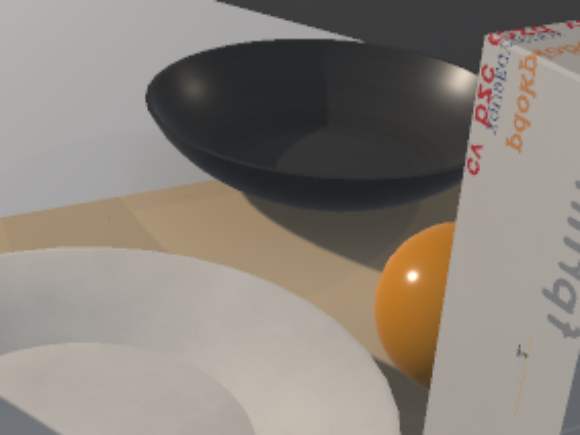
For this image, determine the depth of the surface at (x=203, y=138). I need it in millimetres. Answer in a sentence. -> As far as I can tell, the surface at (x=203, y=138) is 601 millimeters from the camera.
Depth to the bowl at (x=320, y=122), please. I need it in millimetres. Answer in a sentence. -> The distance between the lens and the bowl at (x=320, y=122) is 646 millimeters.
The surface at (x=550, y=417) is how far from the camera? I need it in millimetres. Answer in a sentence. -> Seen from the camera, the surface at (x=550, y=417) lies at a depth of 239 millimeters.
Which is closer to where the photo was taken from, the surface at (x=453, y=40) or the surface at (x=556, y=247)? Answer in a sentence. -> Comparing the surface at (x=453, y=40) with the surface at (x=556, y=247), the nearer to the camera is the surface at (x=556, y=247).
Tell me the distance from the camera to the surface at (x=42, y=179). I need it in millimetres. Answer in a sentence. -> The distance between the lens and the surface at (x=42, y=179) is 577 millimeters.
From the camera, how far is the surface at (x=3, y=310)? I need it in millimetres. Answer in a sentence. -> From the viewpoint of this photo, the surface at (x=3, y=310) is 443 millimeters away.
